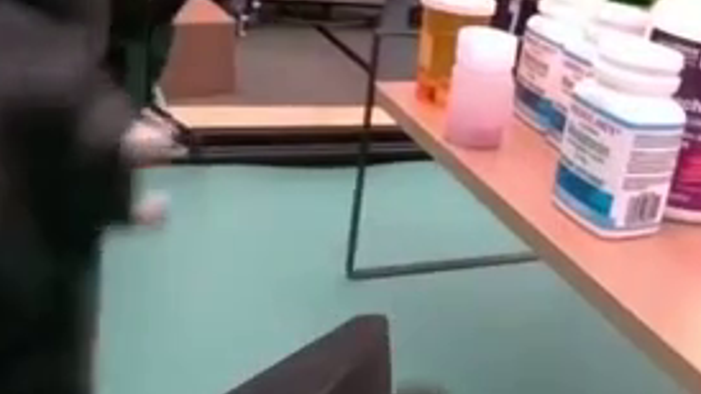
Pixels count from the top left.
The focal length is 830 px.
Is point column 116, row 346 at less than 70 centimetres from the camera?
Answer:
Yep
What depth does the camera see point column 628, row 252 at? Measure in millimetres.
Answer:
344 millimetres
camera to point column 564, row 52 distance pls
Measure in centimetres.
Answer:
44.7 centimetres
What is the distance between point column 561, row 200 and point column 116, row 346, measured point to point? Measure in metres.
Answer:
0.273 metres
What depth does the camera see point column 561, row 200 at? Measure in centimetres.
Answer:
37.3 centimetres
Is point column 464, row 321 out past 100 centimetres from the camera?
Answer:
Nope
